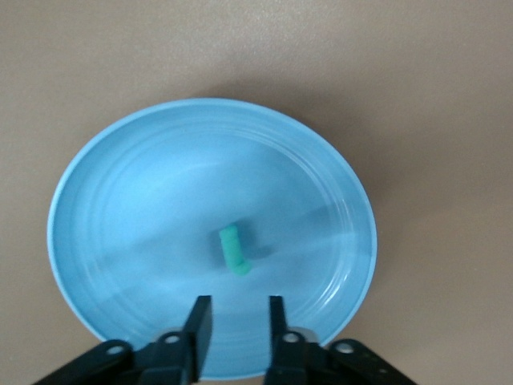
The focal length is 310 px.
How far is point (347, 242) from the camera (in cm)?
19.7
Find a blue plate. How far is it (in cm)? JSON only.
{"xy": [180, 170], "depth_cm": 18.8}
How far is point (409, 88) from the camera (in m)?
0.181
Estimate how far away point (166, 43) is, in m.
0.168
